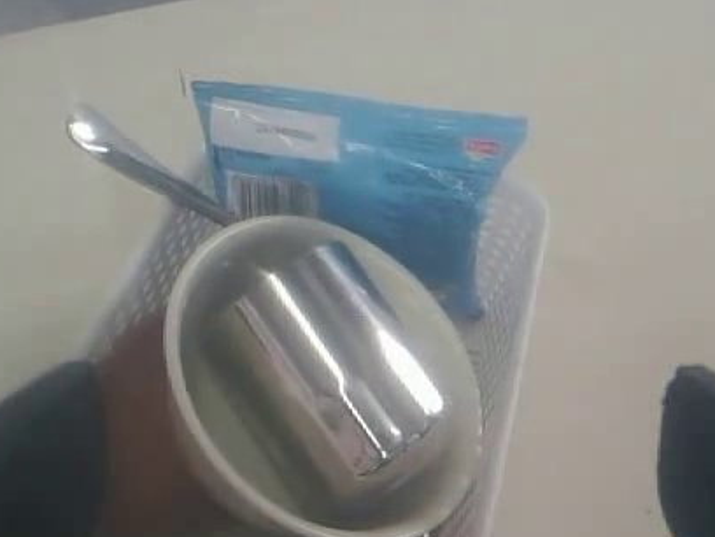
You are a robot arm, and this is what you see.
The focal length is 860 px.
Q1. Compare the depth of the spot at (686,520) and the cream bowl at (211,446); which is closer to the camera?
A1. the spot at (686,520)

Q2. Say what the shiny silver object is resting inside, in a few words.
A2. a pale, round bowl or cup

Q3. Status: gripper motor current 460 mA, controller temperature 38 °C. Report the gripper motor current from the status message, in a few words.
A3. 460 mA

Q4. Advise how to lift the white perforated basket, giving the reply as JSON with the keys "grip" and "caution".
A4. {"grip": "hold it by opposite rims", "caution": "keep it level so the contents do not tip out"}

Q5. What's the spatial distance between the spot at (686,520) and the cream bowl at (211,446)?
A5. roughly 182 mm

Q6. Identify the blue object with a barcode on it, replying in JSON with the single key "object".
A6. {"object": "plastic packet"}

